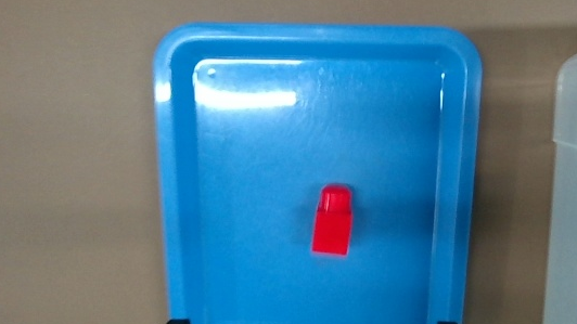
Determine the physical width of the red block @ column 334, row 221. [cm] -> 3.2 cm.
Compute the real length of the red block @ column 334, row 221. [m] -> 0.062 m.
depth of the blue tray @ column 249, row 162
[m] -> 0.378 m.
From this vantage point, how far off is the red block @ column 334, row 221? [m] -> 0.354 m.
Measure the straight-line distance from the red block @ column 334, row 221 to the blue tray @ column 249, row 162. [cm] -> 9.5 cm.
